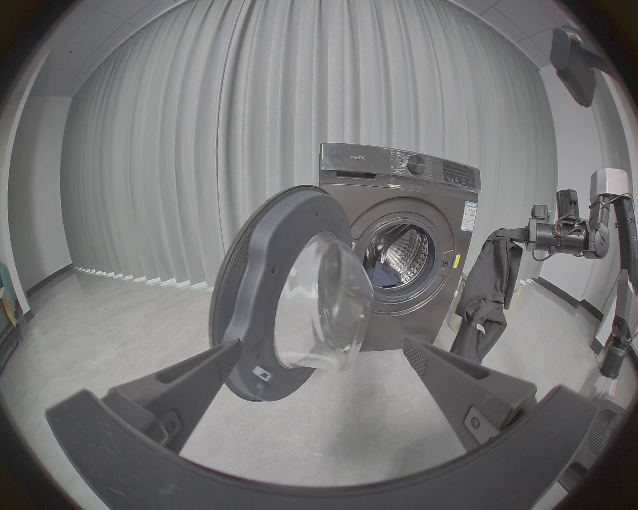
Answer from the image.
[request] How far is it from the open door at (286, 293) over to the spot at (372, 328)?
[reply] ~0.568 m
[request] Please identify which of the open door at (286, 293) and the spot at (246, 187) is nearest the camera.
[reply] The open door at (286, 293).
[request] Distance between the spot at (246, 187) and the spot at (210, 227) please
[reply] Roughly 0.351 m.
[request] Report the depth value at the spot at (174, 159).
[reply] It's about 0.844 m away.
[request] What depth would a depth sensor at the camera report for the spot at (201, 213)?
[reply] The spot at (201, 213) sits about 0.954 m away.
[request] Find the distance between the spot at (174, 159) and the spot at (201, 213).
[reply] Straight line: 0.444 m.
